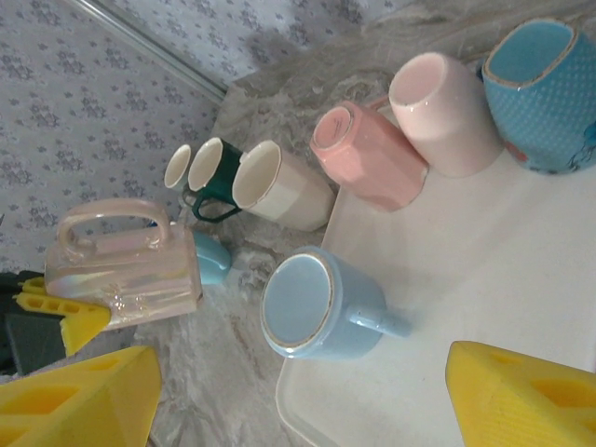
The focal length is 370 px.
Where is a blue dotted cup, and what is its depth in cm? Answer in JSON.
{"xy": [540, 78], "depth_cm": 22.4}
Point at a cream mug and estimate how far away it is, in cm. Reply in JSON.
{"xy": [284, 191], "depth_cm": 39.4}
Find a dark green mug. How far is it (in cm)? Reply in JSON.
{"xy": [216, 182], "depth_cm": 49.6}
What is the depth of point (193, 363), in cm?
56.3
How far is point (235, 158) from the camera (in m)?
0.507
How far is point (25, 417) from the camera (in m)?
0.060
